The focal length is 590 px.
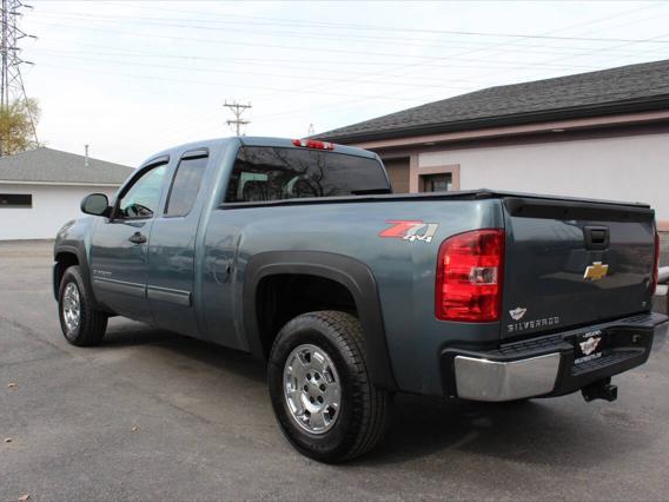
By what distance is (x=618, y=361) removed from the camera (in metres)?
3.43

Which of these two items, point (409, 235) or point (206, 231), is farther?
point (206, 231)

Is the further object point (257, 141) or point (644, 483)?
point (257, 141)

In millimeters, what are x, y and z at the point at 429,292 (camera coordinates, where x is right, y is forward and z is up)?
(459, 2880, -203)

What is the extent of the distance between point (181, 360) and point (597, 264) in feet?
13.2

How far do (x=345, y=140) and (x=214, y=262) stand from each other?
32.6 feet

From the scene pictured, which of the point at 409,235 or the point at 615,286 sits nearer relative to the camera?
the point at 409,235

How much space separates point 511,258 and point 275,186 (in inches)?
91.0

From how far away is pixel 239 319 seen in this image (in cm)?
398

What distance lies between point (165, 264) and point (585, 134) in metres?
7.94

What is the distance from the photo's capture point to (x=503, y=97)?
13061 mm

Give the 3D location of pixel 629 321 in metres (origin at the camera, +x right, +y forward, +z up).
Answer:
(1.82, 3.67, -0.43)

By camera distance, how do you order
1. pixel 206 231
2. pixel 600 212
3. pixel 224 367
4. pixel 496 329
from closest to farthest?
1. pixel 496 329
2. pixel 600 212
3. pixel 206 231
4. pixel 224 367

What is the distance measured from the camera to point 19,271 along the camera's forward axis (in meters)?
14.6

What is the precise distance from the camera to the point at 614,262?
3485 millimetres

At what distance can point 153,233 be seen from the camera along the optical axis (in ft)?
16.0

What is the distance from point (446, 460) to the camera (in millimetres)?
3571

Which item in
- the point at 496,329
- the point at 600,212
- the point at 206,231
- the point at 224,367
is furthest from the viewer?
the point at 224,367

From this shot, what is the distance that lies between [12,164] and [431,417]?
31.1 meters

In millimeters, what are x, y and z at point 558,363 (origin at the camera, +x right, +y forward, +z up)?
(1101, 2923, -552)

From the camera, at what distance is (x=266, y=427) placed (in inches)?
160

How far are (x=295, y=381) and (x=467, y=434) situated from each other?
1275 millimetres

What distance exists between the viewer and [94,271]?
5.80 m
